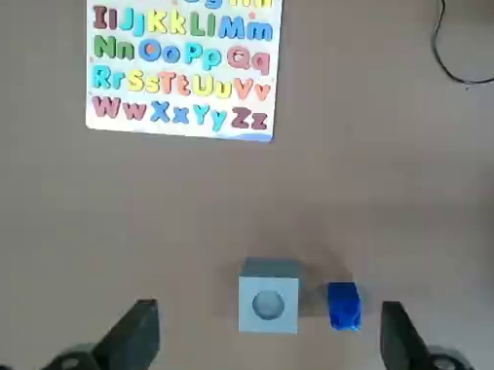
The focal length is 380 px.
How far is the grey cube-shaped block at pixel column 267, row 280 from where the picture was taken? Around 22.4 inches.
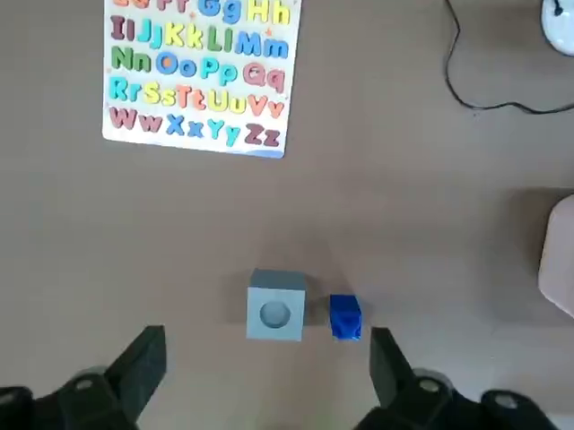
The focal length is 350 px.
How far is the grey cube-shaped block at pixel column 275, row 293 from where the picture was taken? Around 21.7 inches.
